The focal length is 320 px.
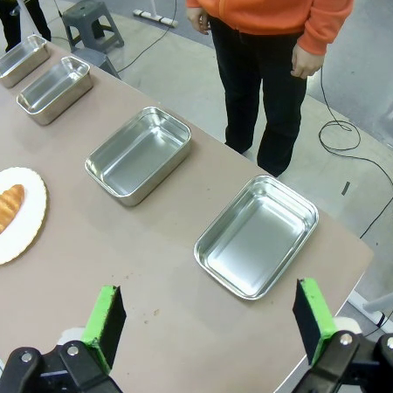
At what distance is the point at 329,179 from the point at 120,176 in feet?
4.088

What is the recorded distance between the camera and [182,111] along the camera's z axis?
6.033 ft

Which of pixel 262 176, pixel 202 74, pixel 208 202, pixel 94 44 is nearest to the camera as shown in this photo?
pixel 262 176

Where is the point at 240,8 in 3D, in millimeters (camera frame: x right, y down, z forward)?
(108, -458, 671)

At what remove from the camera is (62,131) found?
26.61 inches

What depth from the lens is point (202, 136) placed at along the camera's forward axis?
621 millimetres

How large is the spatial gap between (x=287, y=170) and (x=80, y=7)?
194.2cm

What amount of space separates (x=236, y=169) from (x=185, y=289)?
0.237 meters

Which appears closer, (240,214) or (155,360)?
(155,360)

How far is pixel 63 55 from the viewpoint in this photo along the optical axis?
0.807 m

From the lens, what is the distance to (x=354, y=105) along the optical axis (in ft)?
5.714

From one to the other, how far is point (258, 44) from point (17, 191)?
28.86 inches

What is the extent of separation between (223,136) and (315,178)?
0.544 metres

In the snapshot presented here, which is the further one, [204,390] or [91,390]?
[204,390]

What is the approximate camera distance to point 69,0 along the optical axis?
113.19 inches

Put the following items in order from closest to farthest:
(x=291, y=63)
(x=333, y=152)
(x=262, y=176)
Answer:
(x=262, y=176)
(x=291, y=63)
(x=333, y=152)

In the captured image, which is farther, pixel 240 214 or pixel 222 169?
pixel 222 169

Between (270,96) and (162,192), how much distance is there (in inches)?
26.18

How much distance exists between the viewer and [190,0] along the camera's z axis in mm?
820

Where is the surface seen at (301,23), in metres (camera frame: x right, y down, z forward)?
(0.263, -0.438, 0.685)

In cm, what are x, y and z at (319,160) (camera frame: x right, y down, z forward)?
(65.5, -19.4, 158.5)

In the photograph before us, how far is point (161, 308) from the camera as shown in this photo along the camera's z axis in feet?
1.560

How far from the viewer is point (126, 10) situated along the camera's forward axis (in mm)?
2512
